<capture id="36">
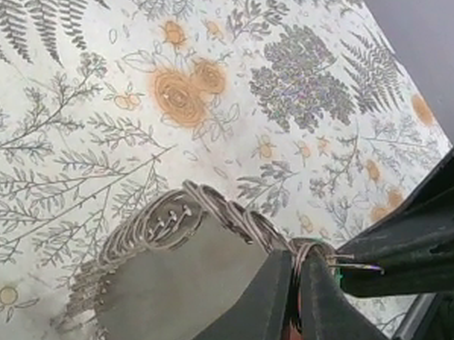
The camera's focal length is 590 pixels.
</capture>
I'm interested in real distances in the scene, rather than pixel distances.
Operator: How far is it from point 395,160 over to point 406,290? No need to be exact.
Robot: Approximately 43 centimetres.
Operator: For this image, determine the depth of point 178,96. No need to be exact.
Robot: Roughly 40 centimetres from the viewpoint.
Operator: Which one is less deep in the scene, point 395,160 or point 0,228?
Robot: Going with point 0,228.
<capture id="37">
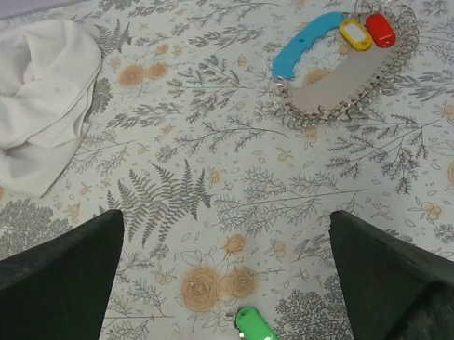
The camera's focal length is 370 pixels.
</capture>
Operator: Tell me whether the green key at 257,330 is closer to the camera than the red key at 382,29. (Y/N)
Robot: Y
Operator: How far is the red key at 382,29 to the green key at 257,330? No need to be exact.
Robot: roughly 35 centimetres
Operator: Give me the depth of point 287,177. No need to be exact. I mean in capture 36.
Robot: Around 44 centimetres.
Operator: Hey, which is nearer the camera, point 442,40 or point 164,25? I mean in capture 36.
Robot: Point 164,25 is nearer the lens.
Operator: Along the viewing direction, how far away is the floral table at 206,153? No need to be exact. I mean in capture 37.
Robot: Roughly 42 centimetres.
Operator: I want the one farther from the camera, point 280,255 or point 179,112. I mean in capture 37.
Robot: Point 179,112, I'd say.
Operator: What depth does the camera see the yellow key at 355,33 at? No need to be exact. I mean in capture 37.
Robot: 43 centimetres.
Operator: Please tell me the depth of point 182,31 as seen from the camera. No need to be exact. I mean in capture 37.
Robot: It's roughly 52 centimetres from the lens.
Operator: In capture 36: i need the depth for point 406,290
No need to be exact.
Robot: Around 15 centimetres.
